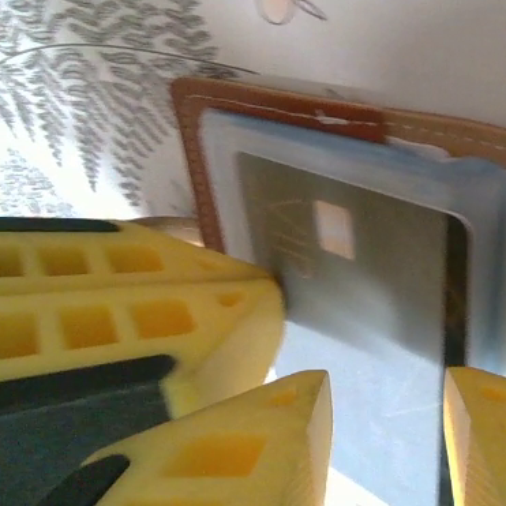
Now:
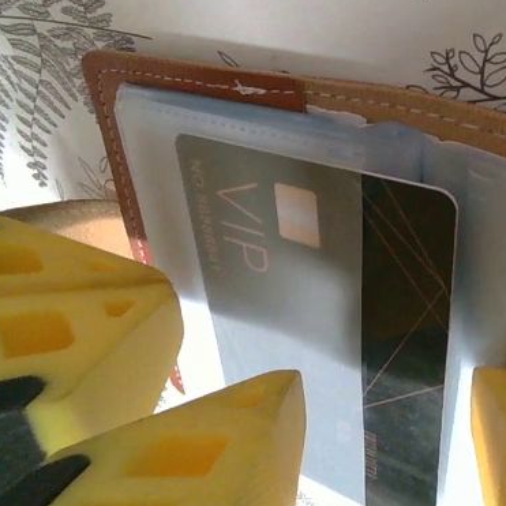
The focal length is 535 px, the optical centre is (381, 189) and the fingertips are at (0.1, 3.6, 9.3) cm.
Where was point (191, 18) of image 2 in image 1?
[301, 55]
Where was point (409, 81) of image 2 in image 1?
out of view
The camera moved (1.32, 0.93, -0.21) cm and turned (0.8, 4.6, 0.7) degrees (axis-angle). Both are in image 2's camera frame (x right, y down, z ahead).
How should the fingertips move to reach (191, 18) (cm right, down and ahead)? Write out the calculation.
Same point in image 1: (301, 55)
Lens distortion: small
Corrected for the turn = (301, 55) rotated by (-0.8, -4.6, -0.7) degrees = (255, 62)
Disparity in x = 255 - 191 = 64 px
Pixels from centre = 255 - 381 = -126 px
Depth = (focal length × move right - pixels from centre × move ahead) / disparity = (535 × 1.32 - (-126) × (-0.21)) / 64 = (706.2 - 26.46) / 64 = 679.74 / 64 = 10.6 cm
Right of the camera = (x - centre x) × depth / focal length = (191 - 381) × 10.6 / 535 = -3.8 cm
Down from the camera = (y - centre y) × depth / focal length = (18 - 189) × 10.6 / 535 = -3.4 cm
From the fingertips = (right, down, depth) - fingertips = (-3.8, -3.4, 10.6) - (0.1, 3.6, 9.3) = (-3.9, -7.0, 1.3) cm
Between the fingers? no
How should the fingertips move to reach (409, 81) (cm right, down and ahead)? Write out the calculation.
Same point in image 1: out of view, so can't triangulate
Estimated depth ≈ 8.6 cm
Right of the camera = (x - centre x) × depth / focal length = (409 - 381) × 8.6 / 535 = 0.5 cm
Down from the camera = (y - centre y) × depth / focal length = (81 - 189) × 8.6 / 535 = -1.7 cm
From the fingertips = (right, down, depth) - fingertips = (0.5, -1.7, 8.6) - (0.1, 3.6, 9.3) = (0.4, -5.3, -0.7) cm
Between the fingers? no
